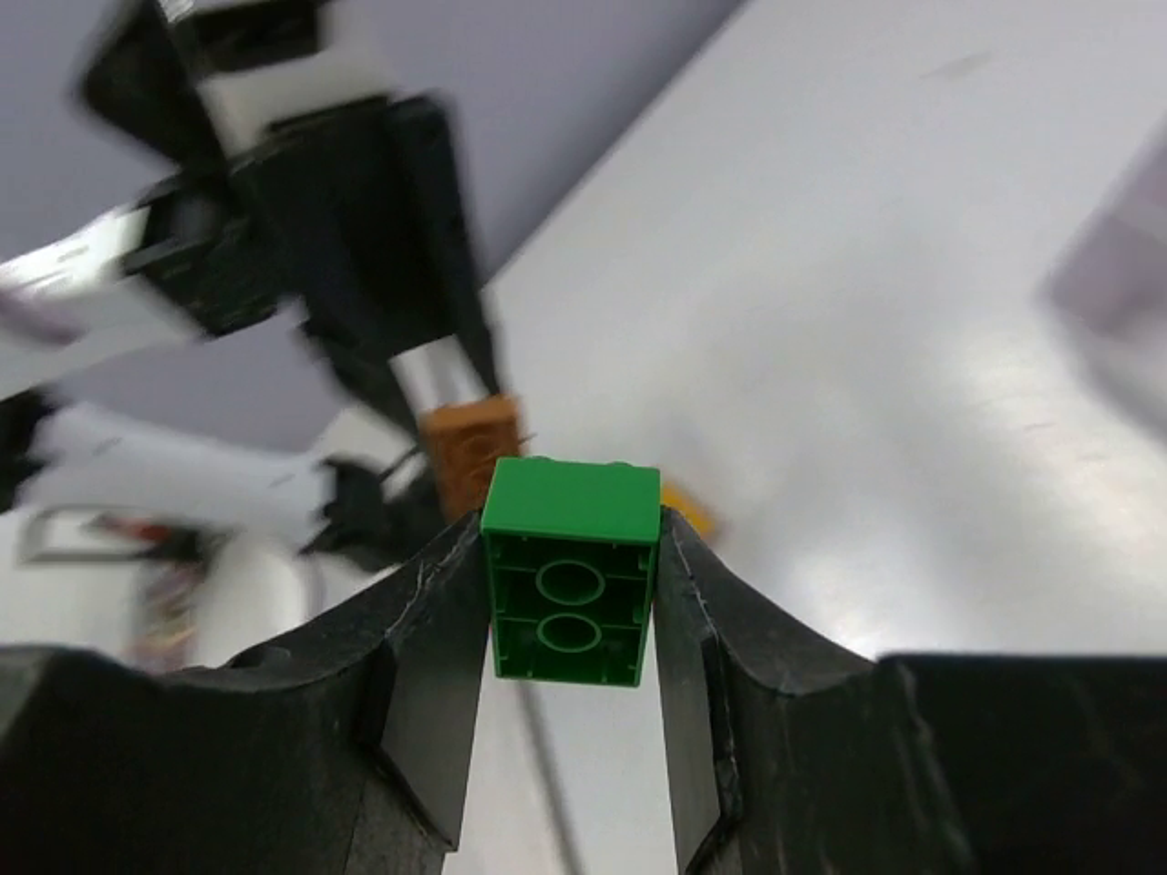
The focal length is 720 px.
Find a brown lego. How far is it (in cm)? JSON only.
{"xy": [467, 436], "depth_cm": 24.9}
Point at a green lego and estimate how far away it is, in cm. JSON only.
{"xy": [569, 527], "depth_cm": 12.7}
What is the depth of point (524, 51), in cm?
67.5
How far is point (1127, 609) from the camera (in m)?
0.336
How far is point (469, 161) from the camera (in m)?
0.739
